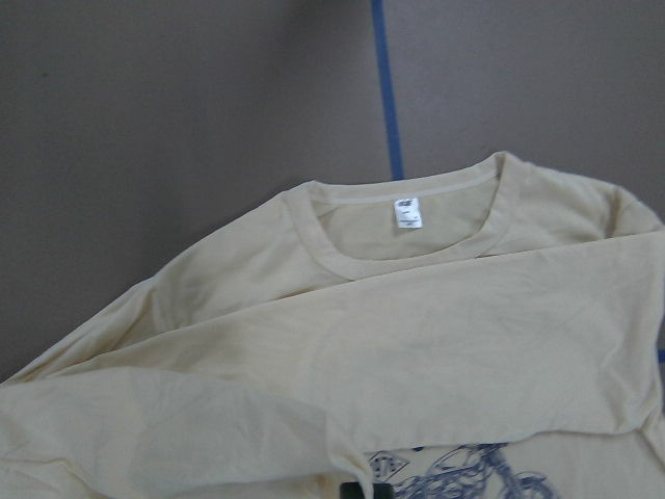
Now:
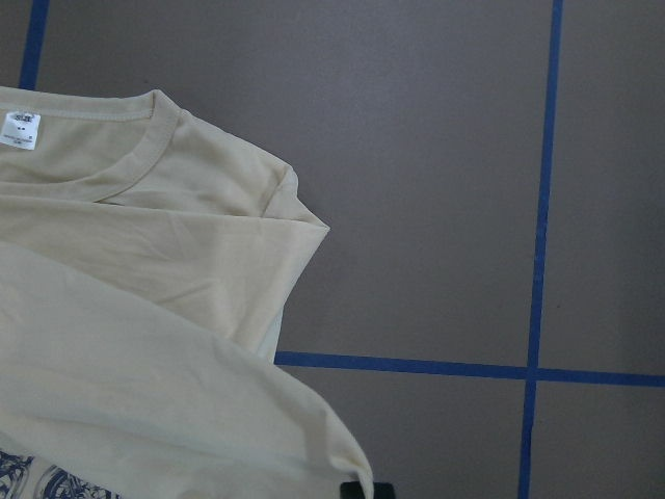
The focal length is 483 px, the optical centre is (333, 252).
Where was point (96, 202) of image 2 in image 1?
[478, 257]
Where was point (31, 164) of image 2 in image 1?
[424, 239]
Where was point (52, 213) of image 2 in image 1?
[450, 275]
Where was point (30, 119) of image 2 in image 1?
[410, 202]
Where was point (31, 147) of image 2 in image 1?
[419, 225]
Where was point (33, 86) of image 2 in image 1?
[402, 176]
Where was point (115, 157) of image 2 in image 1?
[482, 216]
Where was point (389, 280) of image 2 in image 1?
out of view
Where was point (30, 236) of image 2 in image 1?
[440, 298]
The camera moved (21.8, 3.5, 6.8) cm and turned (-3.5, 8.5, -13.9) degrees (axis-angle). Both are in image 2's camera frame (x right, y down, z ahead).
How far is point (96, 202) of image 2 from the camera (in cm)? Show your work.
Same point in image 1: (478, 257)
Lens distortion: small
With the camera's turn undone = (478, 257) rotated by (3.5, -8.5, 13.9) degrees = (402, 253)
Shift in x = 402 - 96 = 306 px
Pixels from centre = 402 - 333 = 69 px
Depth = (focal length × move right - pixels from centre × move ahead) / shift = (483 × 21.8 - 69 × 6.8) / 306 = (10529.4 - 469.2) / 306 = 10060.2 / 306 = 32.9 cm
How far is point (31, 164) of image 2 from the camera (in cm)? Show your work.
Same point in image 1: (424, 239)
Lens distortion: small
With the camera's turn undone = (424, 239) rotated by (3.5, -8.5, 13.9) degrees = (356, 223)
Shift in x = 356 - 31 = 325 px
Pixels from centre = 356 - 333 = 23 px
Depth = (focal length × move right - pixels from centre × move ahead) / shift = (483 × 21.8 - 23 × 6.8) / 325 = (10529.4 - 156.4) / 325 = 10373 / 325 = 31.9 cm
